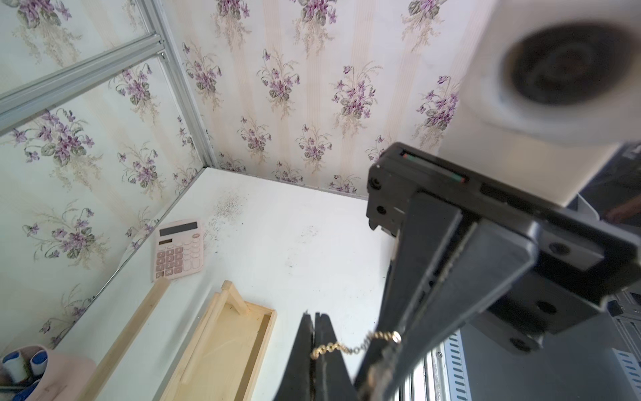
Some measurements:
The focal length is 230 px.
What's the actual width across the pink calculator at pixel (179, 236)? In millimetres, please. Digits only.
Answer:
122
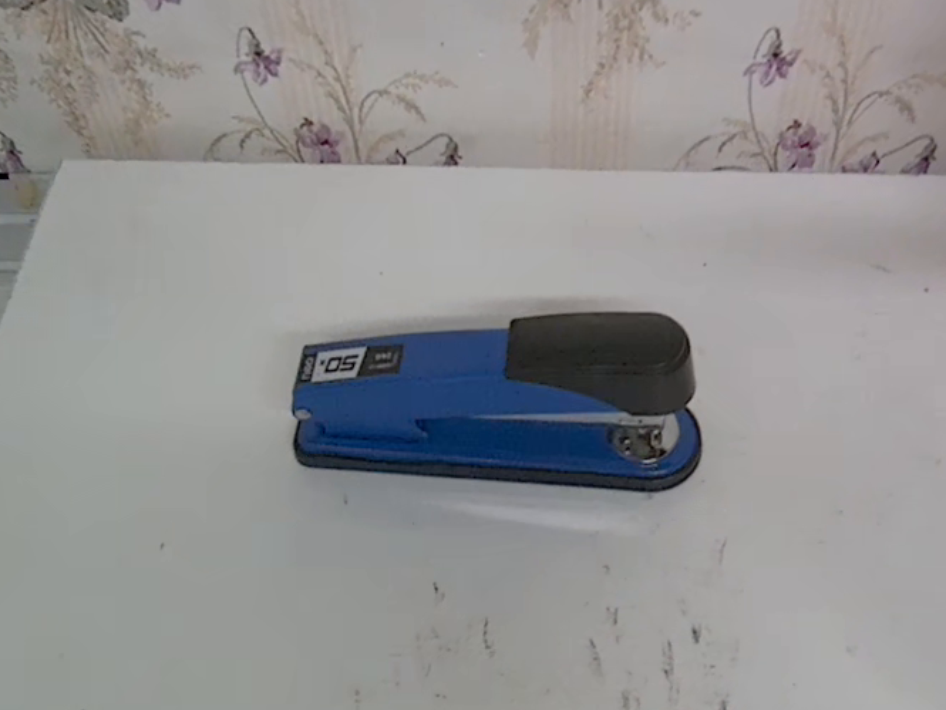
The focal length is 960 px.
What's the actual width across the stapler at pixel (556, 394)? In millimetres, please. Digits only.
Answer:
54
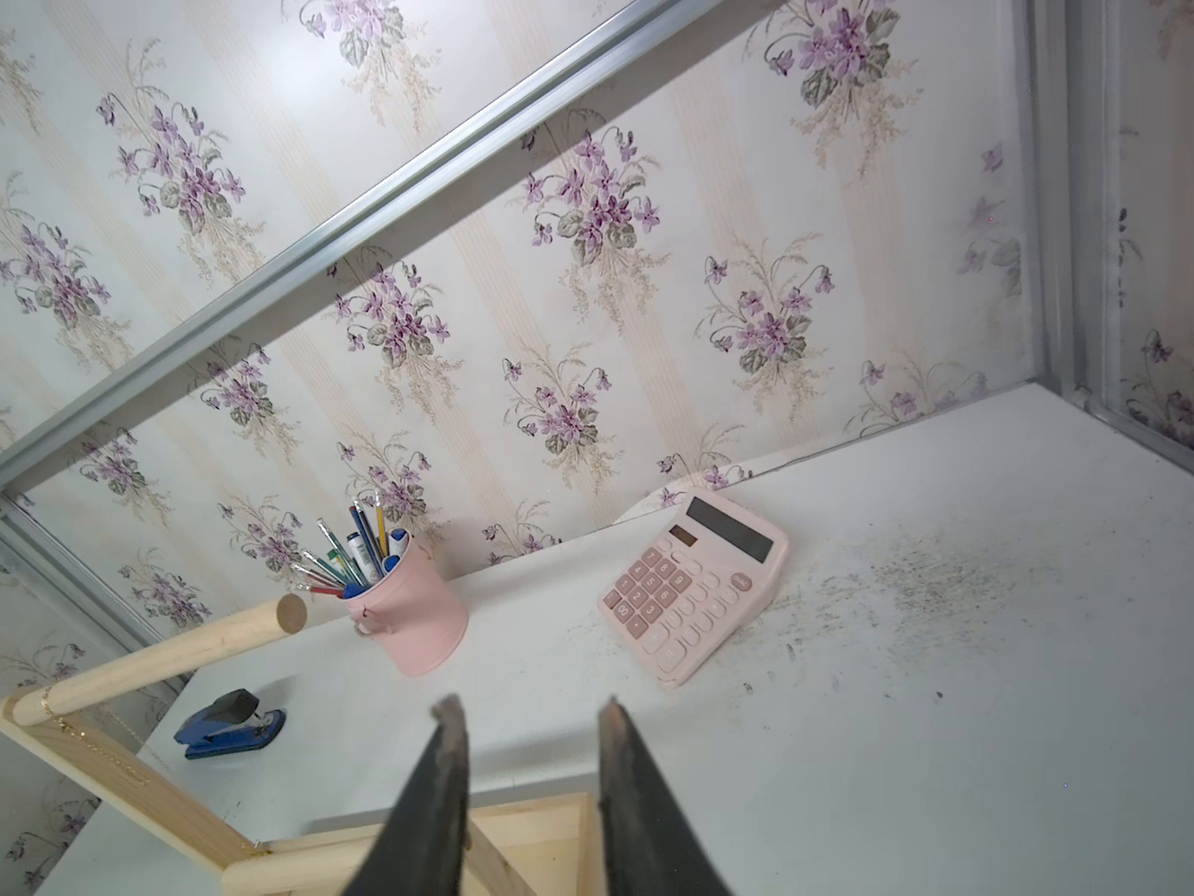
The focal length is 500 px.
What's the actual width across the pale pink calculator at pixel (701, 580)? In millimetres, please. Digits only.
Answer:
146
